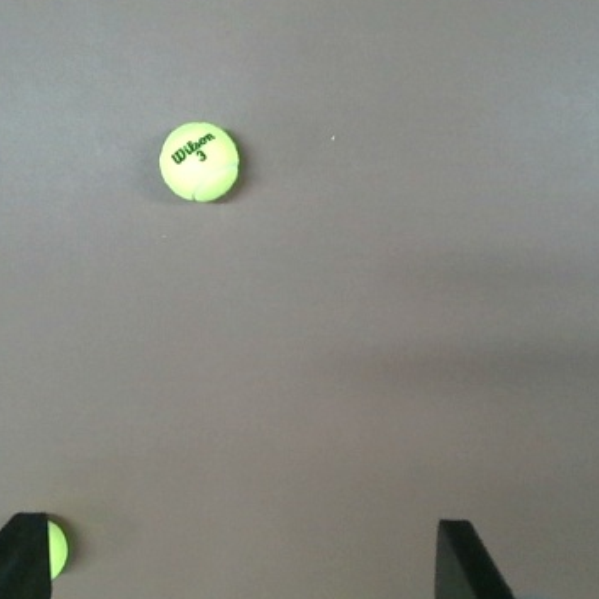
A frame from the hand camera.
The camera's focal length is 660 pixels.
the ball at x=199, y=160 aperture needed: 67 mm
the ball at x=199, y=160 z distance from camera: 559 mm
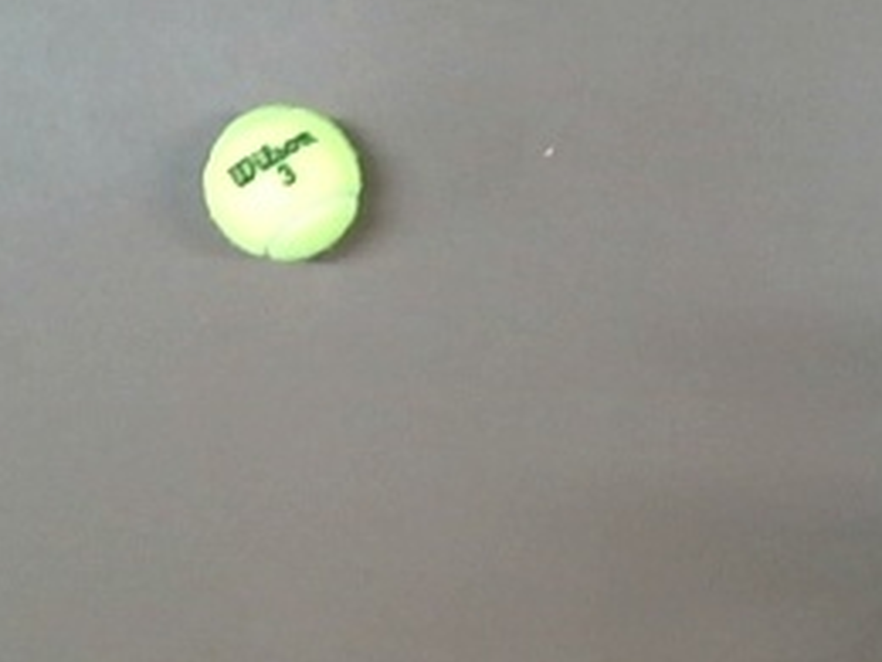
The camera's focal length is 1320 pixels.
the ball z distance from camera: 568 mm
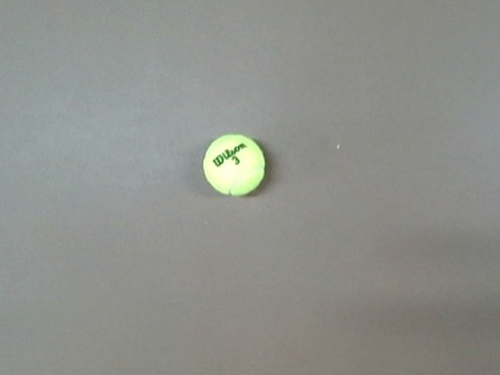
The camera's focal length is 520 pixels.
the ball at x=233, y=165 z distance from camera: 566 mm
